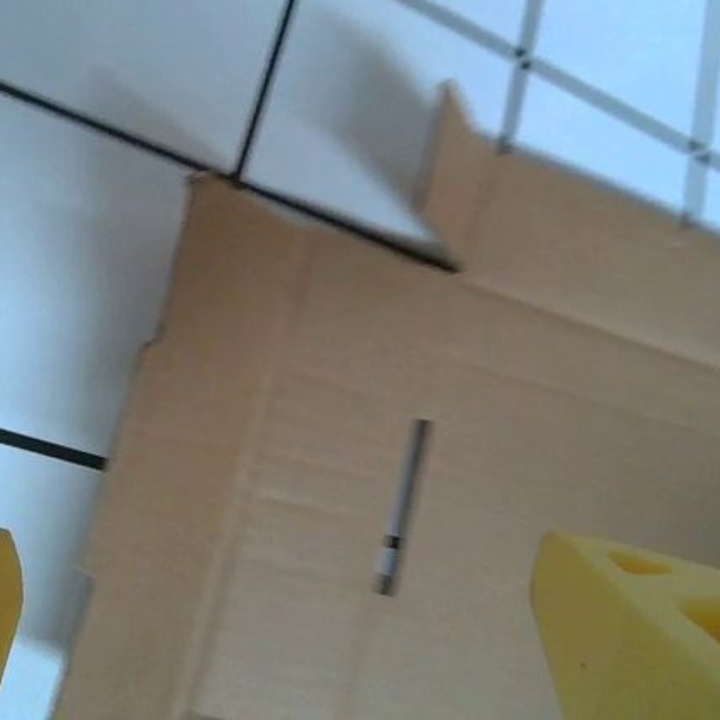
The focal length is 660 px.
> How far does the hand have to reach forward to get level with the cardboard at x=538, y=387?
147 mm ahead.
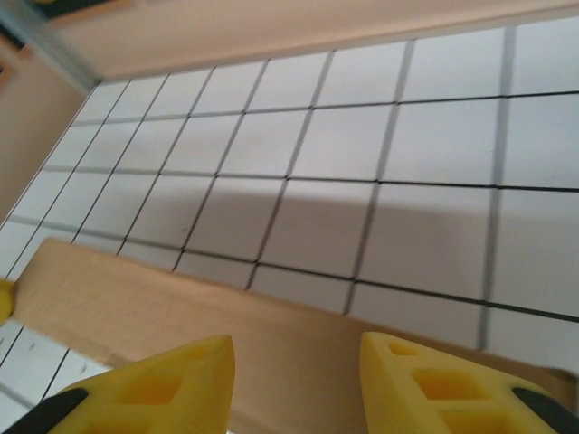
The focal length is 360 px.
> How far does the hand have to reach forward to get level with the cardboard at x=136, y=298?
71 mm ahead.
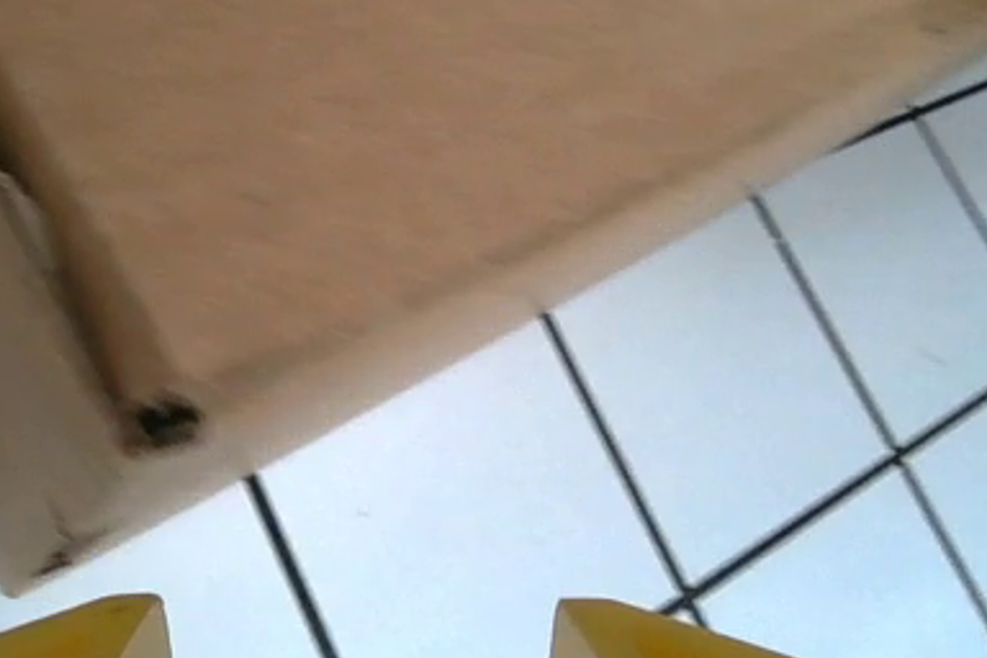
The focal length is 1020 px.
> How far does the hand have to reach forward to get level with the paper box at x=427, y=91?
31 mm ahead.
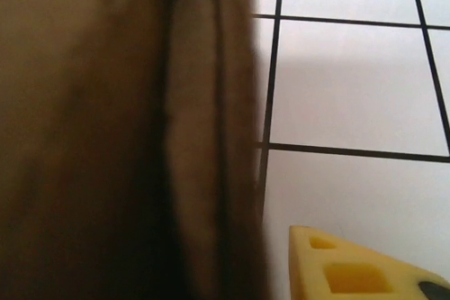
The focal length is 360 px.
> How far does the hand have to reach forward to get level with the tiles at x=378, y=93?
126 mm ahead.
